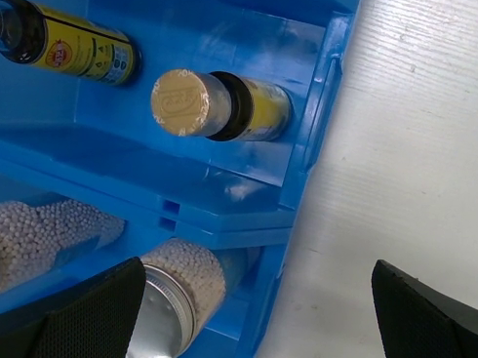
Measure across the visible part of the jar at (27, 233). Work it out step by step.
Physical span ≈ 5.4 cm
Endpoints: (12, 201), (45, 271)
Apparent span = √((45 - 12)² + (271 - 201)²) = 77 px
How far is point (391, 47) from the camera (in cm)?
27.5
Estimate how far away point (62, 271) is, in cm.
38.8
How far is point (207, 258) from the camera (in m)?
0.238
